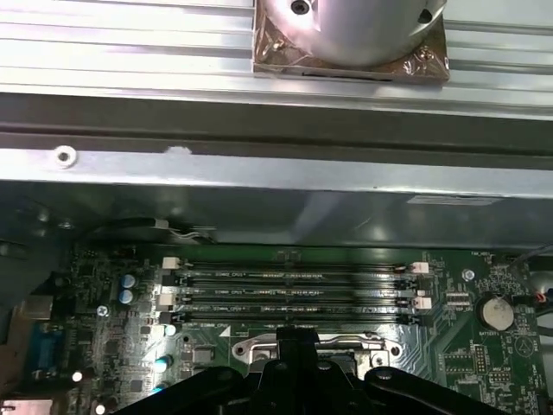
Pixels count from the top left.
(1) Tell me how far into the scene the socket located at (341, 341) sits, measured from the camera. Report lengths in inches. No need to be exact.
Solution: Depth: 8 in.
(2) how about the point at (416, 95), is it farther than 5 in from the camera
Solution: Yes.
(3) Identify the one closer to the camera: the point at (226, 299) or the point at (349, 170).
Solution: The point at (349, 170) is nearer the lens.
(4) Is the point at (517, 298) more in the foreground than the point at (484, 80)?
Solution: Yes.
(5) What's the distance to the point at (275, 312) from the camera position (inches)? No need to be exact.
Solution: Around 8 in.
(6) Guess how far the point at (422, 262) is from the lens. Report lengths in inches. No need to be exact.
Solution: Looks like 9 in.
(7) Between the point at (517, 298) and the socket located at (341, 341), how far is it (inches)? No need to be exact.
Solution: I get 5 in.
